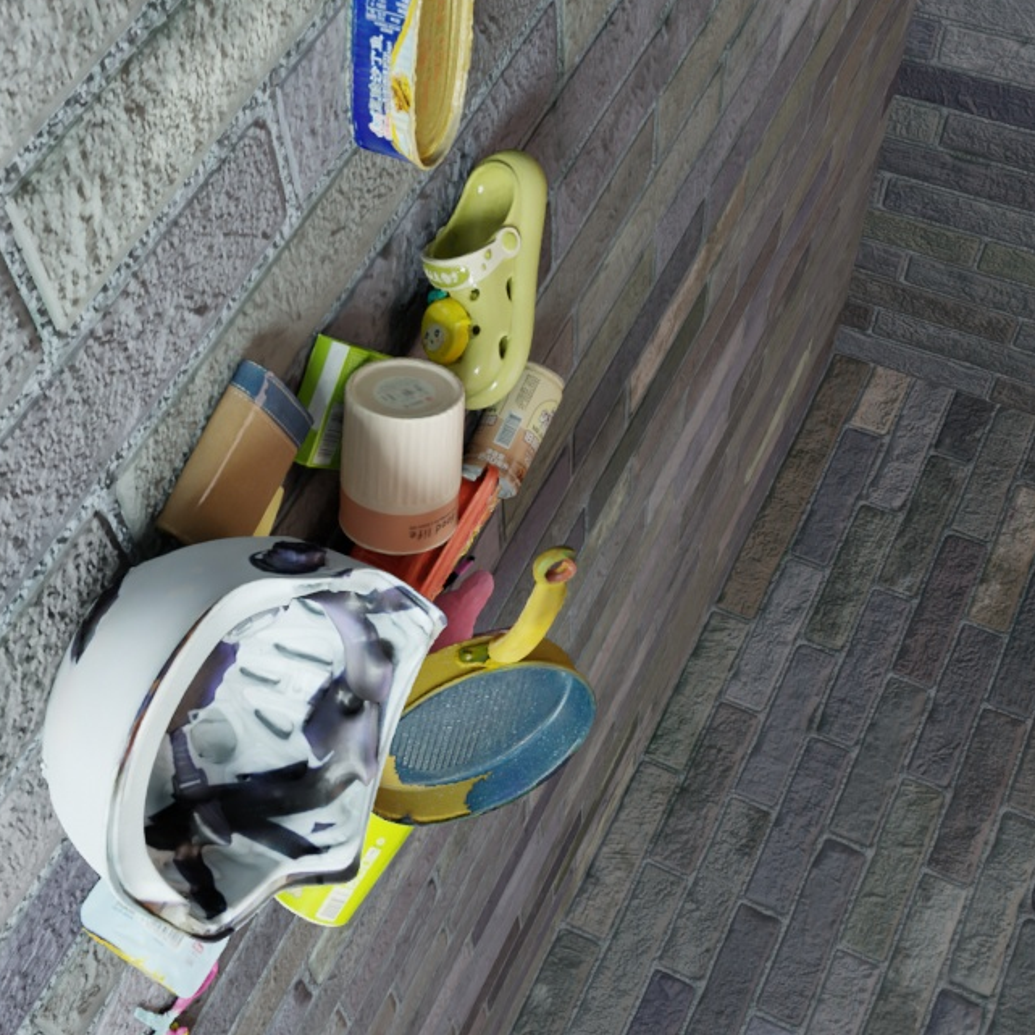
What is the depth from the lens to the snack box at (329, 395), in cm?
103.5
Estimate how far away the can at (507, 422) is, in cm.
132.8
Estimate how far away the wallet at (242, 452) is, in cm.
89.7
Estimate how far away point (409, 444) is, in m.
0.957
